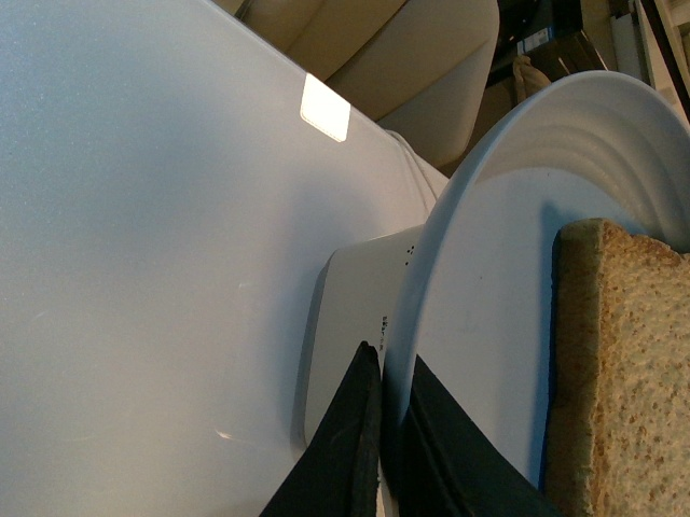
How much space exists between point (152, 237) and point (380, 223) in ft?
1.070

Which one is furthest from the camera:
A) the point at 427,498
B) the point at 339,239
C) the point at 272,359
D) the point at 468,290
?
the point at 339,239

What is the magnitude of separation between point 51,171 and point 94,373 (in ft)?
0.551

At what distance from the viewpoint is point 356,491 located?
2.37 inches

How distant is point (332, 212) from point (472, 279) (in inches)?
17.48

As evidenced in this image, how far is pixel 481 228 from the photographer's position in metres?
0.129

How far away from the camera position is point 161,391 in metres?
0.372

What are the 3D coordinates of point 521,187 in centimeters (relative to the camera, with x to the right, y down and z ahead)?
(5.8, -2.5, 14.1)

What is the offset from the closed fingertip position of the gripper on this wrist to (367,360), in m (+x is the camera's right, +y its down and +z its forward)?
(-0.004, -0.002, -0.014)

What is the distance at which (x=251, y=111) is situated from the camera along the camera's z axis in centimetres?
50.8

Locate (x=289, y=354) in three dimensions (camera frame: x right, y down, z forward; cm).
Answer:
(-5.9, 9.8, 46.7)

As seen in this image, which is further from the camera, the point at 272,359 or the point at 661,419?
the point at 272,359

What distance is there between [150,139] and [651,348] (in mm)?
424

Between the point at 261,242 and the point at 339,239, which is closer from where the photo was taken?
the point at 261,242

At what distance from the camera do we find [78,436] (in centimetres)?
32.5

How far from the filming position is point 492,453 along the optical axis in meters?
0.068

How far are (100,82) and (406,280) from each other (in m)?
0.420

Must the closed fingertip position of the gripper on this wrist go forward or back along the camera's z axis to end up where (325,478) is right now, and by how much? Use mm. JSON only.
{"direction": "back", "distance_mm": 40}

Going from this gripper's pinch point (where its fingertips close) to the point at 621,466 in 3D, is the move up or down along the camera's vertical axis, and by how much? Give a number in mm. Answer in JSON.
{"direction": "down", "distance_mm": 41}

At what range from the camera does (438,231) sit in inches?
3.50

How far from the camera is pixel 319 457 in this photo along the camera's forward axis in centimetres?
6.6

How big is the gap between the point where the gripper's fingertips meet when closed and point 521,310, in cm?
6.2

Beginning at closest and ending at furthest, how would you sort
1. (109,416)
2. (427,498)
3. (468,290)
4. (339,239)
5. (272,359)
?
(427,498) < (468,290) < (109,416) < (272,359) < (339,239)

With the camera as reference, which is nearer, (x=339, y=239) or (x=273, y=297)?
(x=273, y=297)

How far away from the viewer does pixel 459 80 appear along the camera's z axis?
2.455 ft

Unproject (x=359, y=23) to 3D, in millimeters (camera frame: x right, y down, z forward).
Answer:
(25, -384, 679)

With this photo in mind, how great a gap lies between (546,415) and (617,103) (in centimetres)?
10.6
